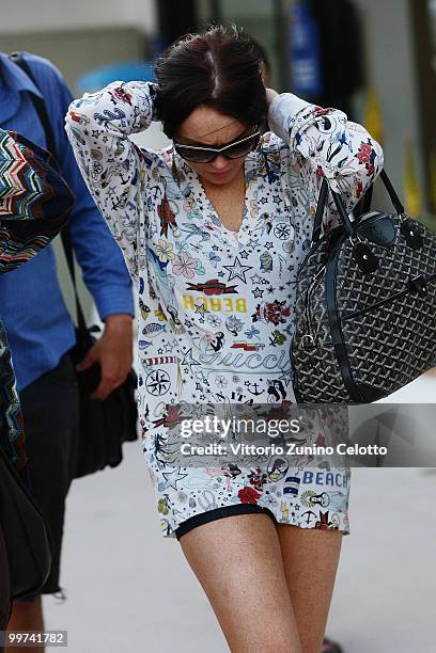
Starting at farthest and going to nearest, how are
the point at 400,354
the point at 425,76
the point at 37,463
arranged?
the point at 425,76 > the point at 37,463 > the point at 400,354

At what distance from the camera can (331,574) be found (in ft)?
20.0

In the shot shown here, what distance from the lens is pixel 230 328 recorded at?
5947 mm

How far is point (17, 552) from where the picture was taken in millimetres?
5606

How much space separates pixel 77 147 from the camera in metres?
5.99

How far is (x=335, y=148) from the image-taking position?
583 centimetres

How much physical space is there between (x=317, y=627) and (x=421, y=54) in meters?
17.9

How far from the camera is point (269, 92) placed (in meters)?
6.26

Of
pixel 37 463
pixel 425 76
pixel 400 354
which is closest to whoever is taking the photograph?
pixel 400 354

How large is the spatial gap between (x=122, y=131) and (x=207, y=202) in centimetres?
29

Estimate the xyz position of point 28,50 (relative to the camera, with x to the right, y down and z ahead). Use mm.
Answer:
(-1848, -2692, 25197)

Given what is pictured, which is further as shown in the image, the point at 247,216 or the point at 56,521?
the point at 56,521

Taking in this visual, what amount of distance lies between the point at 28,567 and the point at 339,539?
843 millimetres

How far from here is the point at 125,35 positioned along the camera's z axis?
26918mm

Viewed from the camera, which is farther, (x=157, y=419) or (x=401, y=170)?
(x=401, y=170)

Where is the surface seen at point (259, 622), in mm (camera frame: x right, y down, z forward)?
(88, 633, 5517)

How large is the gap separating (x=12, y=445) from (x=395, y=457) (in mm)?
1250

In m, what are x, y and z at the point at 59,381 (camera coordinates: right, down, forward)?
(-0.44, 0.15, 7.16)

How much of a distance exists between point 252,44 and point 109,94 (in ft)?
1.38

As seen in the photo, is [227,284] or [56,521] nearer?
[227,284]

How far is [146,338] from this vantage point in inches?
241

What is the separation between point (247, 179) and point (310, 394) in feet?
2.27

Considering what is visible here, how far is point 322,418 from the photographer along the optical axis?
20.0 ft
